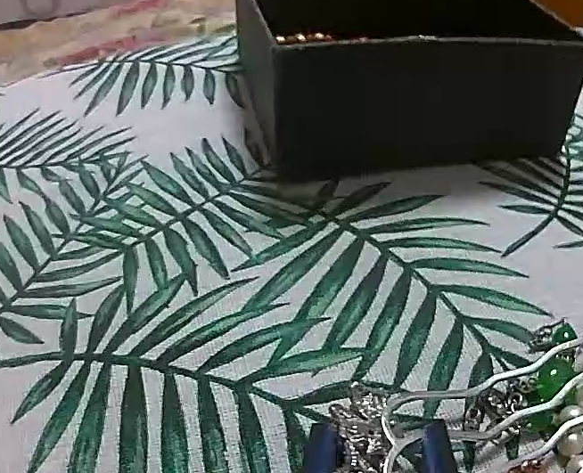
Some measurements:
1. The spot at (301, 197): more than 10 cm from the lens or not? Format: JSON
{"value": true}
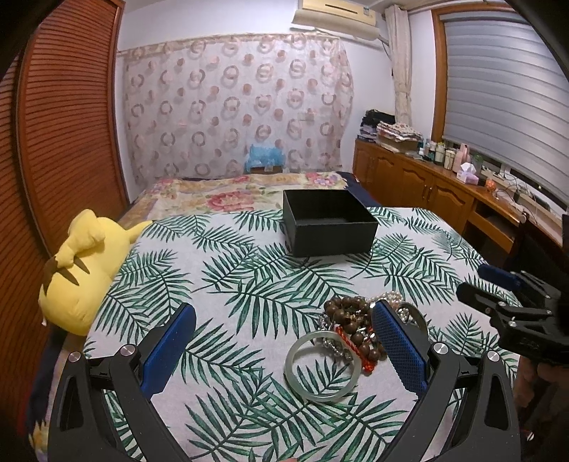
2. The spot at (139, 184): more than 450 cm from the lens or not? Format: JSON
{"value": false}
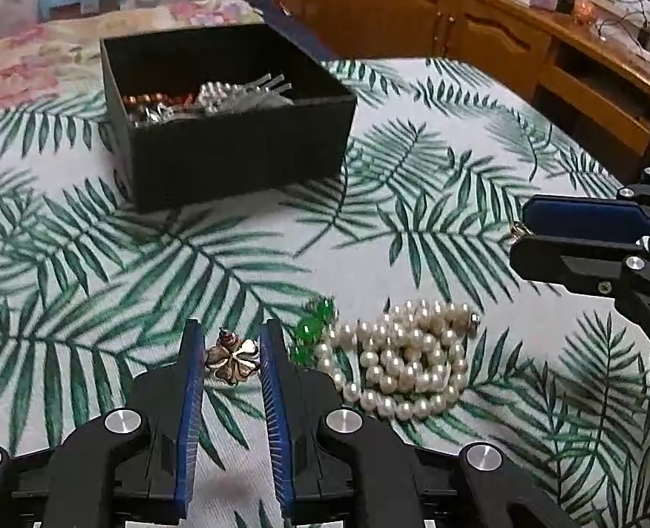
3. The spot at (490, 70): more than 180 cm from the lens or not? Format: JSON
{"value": false}
